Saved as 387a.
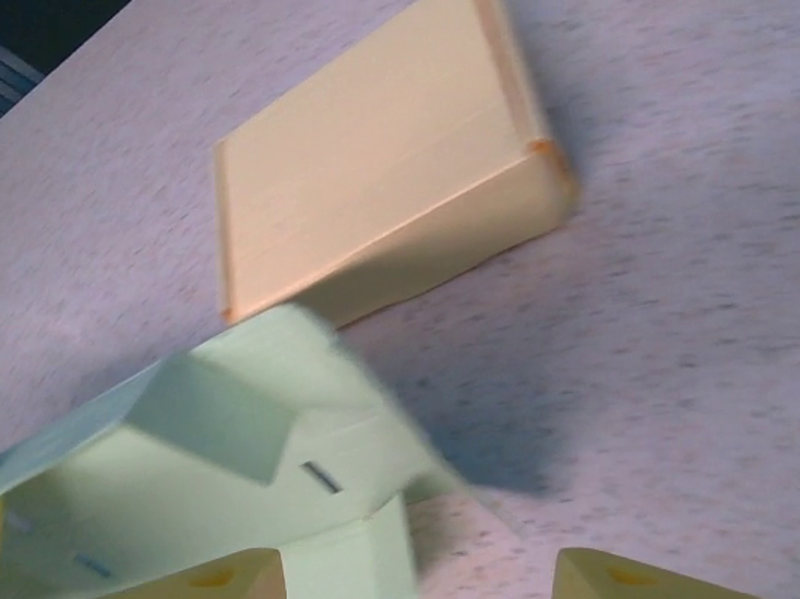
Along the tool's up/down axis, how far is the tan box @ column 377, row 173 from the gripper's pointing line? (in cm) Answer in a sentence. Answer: I'd say 3.6cm up.
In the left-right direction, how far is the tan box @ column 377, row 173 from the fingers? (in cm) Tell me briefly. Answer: Should be 1.4cm left.
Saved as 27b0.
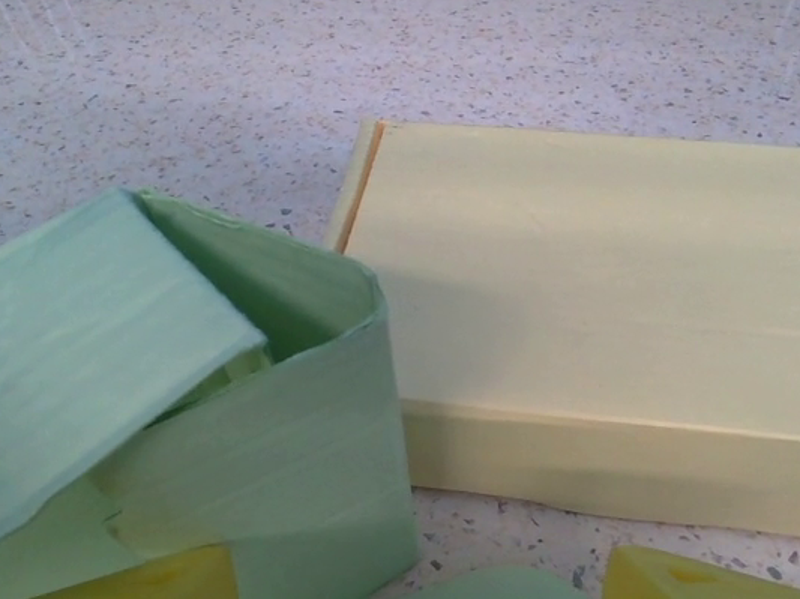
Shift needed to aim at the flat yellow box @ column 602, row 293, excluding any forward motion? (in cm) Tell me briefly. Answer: 4.5cm right and 2.3cm up, then it's aligned.
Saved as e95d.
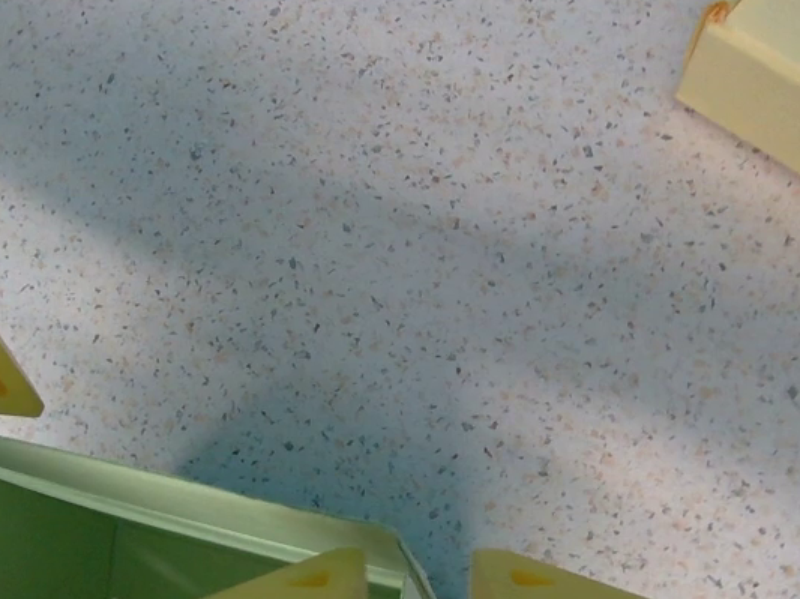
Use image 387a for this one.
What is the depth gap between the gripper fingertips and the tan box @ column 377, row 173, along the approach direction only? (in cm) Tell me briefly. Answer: Roughly 16.9cm.
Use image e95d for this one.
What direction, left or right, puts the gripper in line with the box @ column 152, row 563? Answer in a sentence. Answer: The answer is left.
